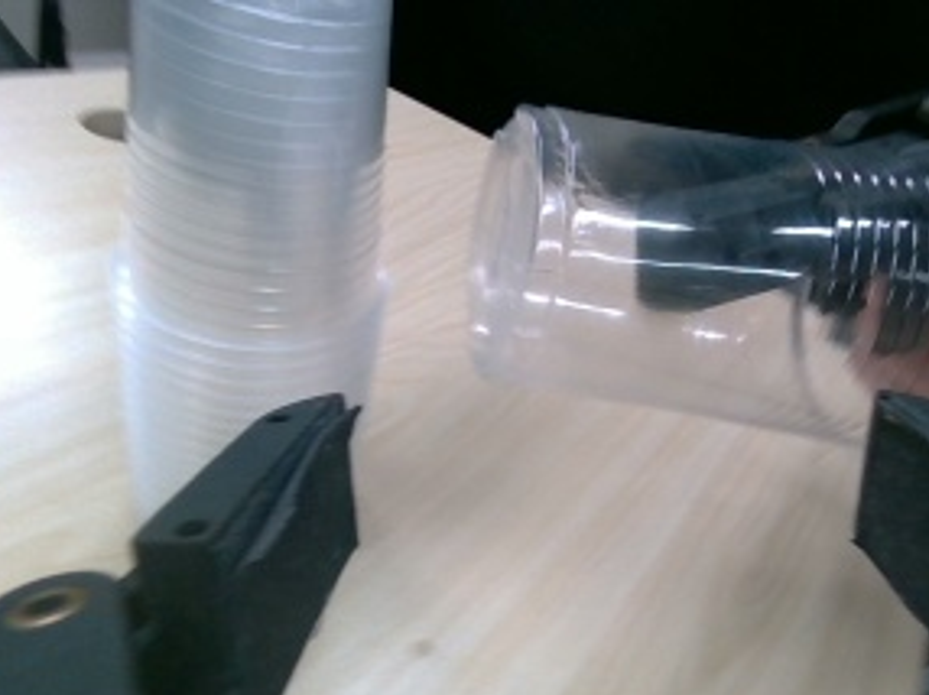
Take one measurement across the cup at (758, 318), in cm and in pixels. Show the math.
True size: about 5.6 cm
Opposite edges: (750, 419), (773, 141)
Apparent size = sqrt((773 - 750)^2 + (419 - 141)^2) = 279 px
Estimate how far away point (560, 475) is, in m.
0.30
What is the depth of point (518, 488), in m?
0.29
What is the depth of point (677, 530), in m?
0.30
